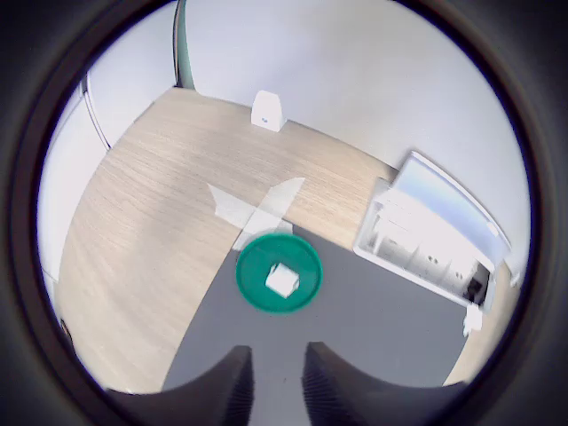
The Euclidean distance from the white wedge near (x=266, y=111) to the green lid near (x=253, y=288) measures 8.7 in.
The distance from the camera to the white terminal near (x=282, y=280) is 9.4 in.
Of the green lid near (x=253, y=288) and the white wedge near (x=266, y=111), the more remote from the camera is the white wedge.
For the spot at (x=251, y=264) versus the spot at (x=327, y=143), the deeper object is the spot at (x=327, y=143).
The spot at (x=251, y=241) sits 10.1 in from the camera.
The 3D distance between the white terminal near (x=282, y=280) and the spot at (x=251, y=264) comes to 1.4 in.
The photo places the spot at (x=216, y=311) at a depth of 9.2 in.
Behind the spot at (x=247, y=43), at a greater camera distance, sits the spot at (x=103, y=226), by 1.8 in.
